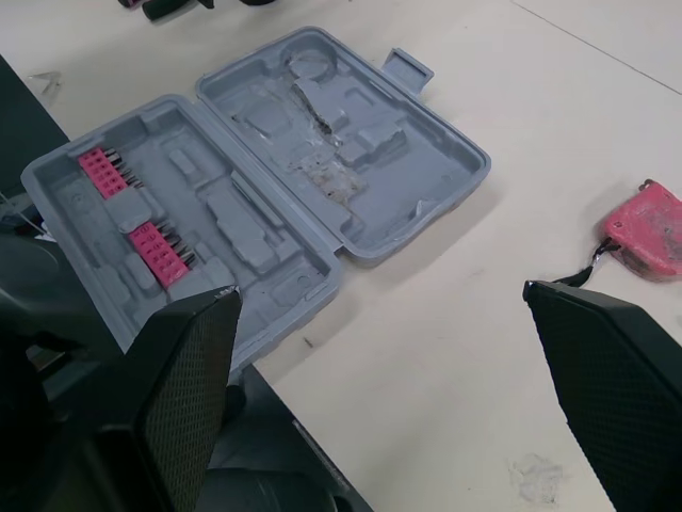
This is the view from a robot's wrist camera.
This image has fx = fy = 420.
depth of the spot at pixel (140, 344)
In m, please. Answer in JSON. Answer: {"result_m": 0.069}
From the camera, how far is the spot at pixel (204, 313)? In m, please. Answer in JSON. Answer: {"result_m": 0.079}
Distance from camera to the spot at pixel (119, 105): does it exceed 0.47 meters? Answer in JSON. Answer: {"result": false}
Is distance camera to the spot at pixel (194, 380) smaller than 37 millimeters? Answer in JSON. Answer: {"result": false}
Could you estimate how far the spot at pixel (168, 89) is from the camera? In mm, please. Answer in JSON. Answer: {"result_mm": 349}
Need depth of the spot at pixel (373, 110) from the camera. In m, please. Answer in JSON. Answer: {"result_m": 0.313}
